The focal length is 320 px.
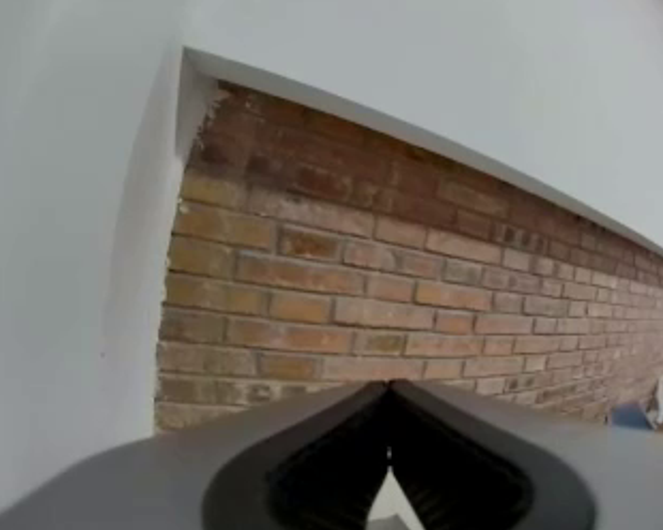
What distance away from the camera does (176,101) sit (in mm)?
396

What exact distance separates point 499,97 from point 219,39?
1.554 ft

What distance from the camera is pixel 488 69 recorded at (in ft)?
1.556

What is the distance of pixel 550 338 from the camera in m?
0.846

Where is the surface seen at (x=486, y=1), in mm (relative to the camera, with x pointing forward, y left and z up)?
(451, -283, 500)

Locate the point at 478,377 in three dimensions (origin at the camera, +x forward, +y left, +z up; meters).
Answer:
(0.762, -0.368, -0.296)

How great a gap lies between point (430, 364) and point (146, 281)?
1.945ft

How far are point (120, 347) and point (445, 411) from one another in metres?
0.418

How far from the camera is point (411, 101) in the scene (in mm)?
440

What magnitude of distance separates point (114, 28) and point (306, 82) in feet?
0.791

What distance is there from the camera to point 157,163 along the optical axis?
403mm

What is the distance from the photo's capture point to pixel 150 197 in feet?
1.351

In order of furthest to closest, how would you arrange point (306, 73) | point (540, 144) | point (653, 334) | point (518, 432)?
1. point (653, 334)
2. point (540, 144)
3. point (306, 73)
4. point (518, 432)

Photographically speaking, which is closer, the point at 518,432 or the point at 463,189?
the point at 518,432

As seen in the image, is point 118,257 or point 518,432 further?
point 118,257

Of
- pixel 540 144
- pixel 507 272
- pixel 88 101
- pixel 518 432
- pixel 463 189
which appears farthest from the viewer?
pixel 507 272

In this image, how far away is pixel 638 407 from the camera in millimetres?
892

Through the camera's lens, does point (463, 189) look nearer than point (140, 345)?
No

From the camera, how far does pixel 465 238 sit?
27.09 inches

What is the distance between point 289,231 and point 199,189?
0.168 meters

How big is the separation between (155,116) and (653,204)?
1.341m

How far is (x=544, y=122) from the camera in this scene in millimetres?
535

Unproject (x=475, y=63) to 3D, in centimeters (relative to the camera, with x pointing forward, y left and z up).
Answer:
(46.4, -24.7, 35.4)
